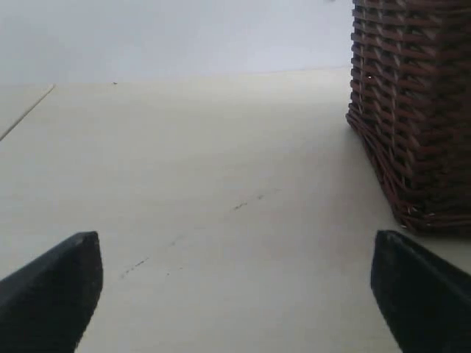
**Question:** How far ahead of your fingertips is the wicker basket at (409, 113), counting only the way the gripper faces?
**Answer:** 20.2 cm

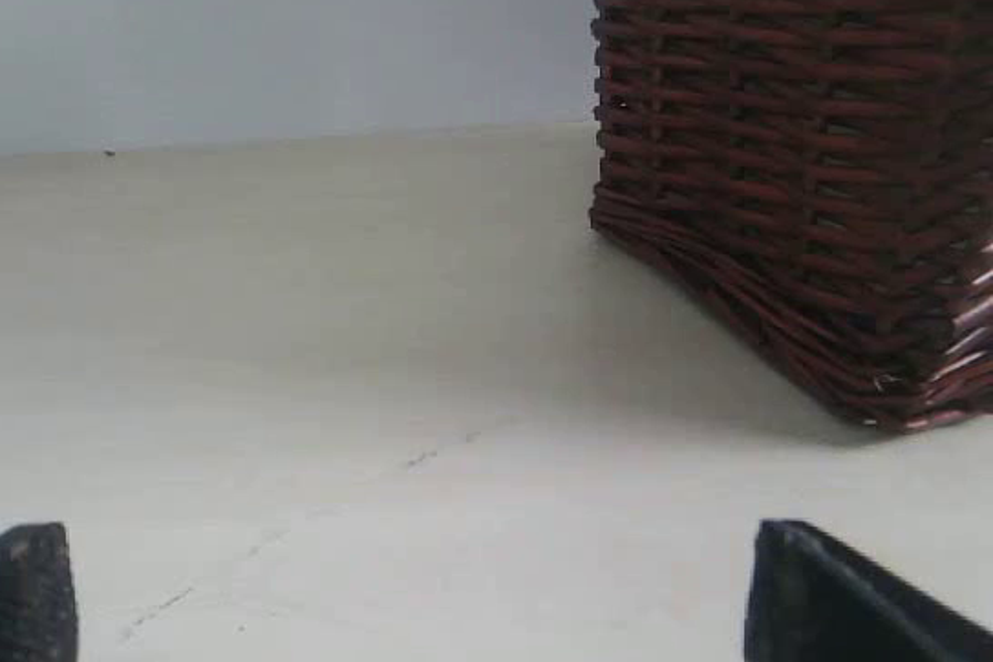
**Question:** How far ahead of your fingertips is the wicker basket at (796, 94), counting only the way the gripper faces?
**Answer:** 28.9 cm

